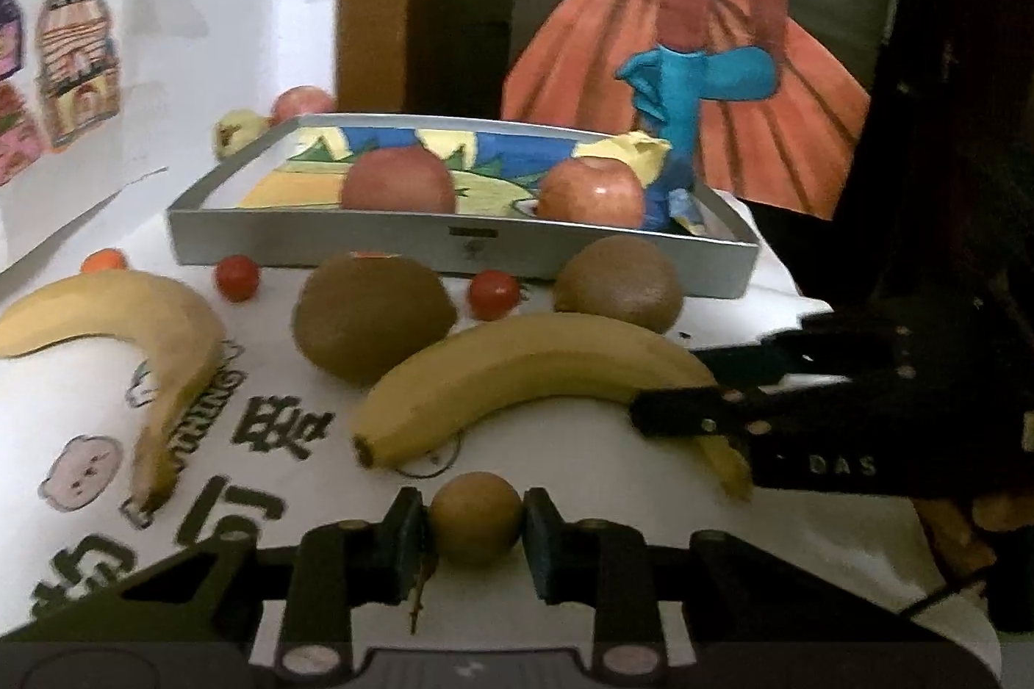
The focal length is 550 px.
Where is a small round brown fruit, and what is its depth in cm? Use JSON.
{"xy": [474, 518], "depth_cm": 13.9}
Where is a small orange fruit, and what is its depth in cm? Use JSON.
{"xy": [104, 259], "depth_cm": 25.6}
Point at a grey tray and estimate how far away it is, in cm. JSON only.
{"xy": [467, 243], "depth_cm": 28.3}
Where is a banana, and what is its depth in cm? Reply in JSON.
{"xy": [540, 366], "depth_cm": 20.8}
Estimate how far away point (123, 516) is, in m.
0.16
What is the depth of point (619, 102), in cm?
72.0
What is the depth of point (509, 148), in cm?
48.2
